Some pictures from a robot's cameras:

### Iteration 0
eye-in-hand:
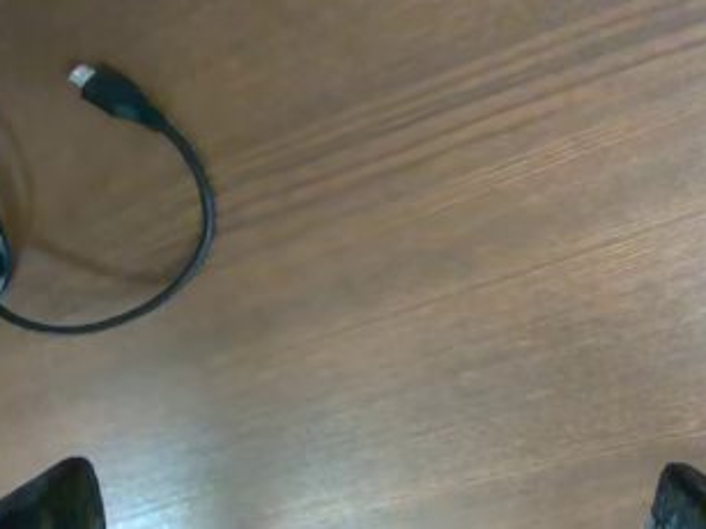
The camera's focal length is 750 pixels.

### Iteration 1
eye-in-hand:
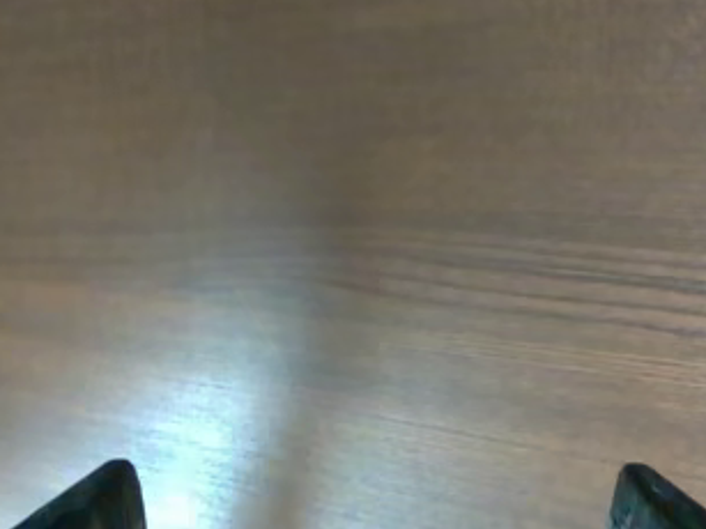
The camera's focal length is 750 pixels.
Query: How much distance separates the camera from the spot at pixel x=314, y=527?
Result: 45.9 cm
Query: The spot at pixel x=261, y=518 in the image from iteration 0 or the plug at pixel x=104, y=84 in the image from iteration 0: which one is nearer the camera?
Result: the plug at pixel x=104, y=84 in the image from iteration 0
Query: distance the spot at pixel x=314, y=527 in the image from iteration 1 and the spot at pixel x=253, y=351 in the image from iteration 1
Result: 11.5 cm
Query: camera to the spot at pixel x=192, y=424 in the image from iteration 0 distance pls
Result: 44.3 cm
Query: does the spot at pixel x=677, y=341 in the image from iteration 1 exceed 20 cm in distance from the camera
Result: yes
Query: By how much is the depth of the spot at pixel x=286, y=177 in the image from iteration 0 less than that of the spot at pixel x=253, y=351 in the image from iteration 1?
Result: 6.3 cm
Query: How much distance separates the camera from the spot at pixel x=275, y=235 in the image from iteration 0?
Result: 39.7 cm
